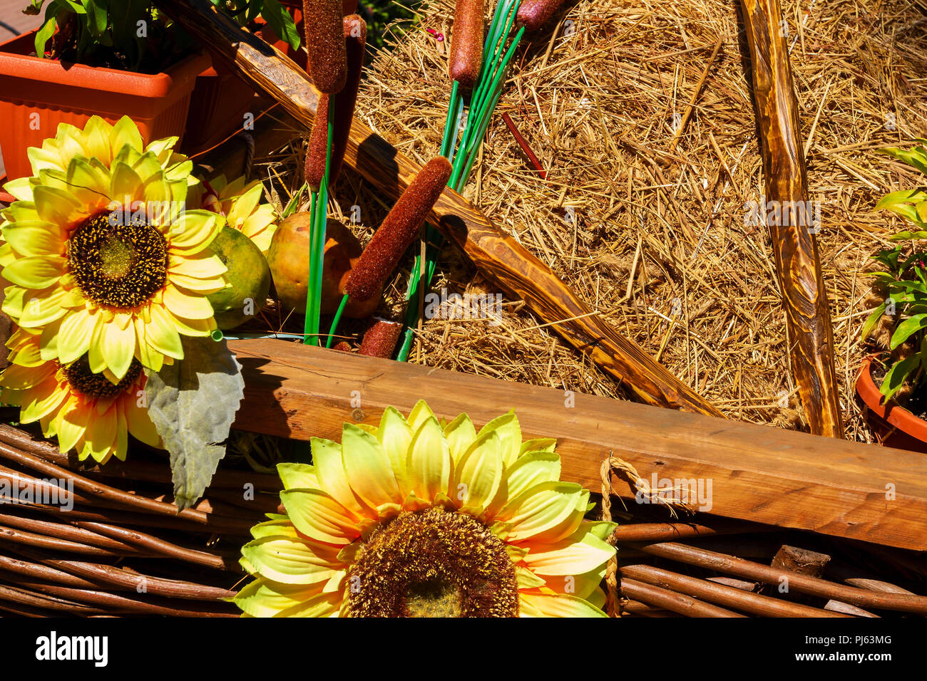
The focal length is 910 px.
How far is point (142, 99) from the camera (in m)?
0.654
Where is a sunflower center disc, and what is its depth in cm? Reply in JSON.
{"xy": [433, 569], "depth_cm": 48.7}
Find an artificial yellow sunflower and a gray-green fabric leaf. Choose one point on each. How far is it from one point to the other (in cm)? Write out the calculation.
Artificial yellow sunflower: pixel (428, 527), depth ≈ 49.0 cm
Gray-green fabric leaf: pixel (195, 412), depth ≈ 52.3 cm
Offset in the image plane ≈ 14.8 cm
Depth offset = 52.3 − 49.0 = 3.3 cm
Distance = √(offset in the image plane² + depth offset²) = √(14.8² + 3.3²) = 15.2 cm
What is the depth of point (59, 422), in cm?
54.8
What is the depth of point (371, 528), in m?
0.501
